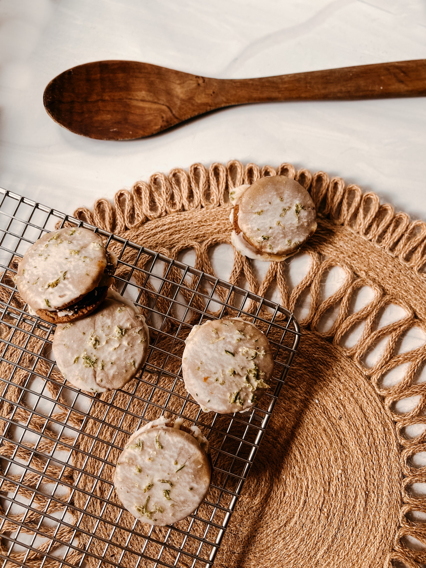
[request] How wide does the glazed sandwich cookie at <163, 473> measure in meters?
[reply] 0.050
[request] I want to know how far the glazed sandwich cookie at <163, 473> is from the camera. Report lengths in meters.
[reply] 0.270
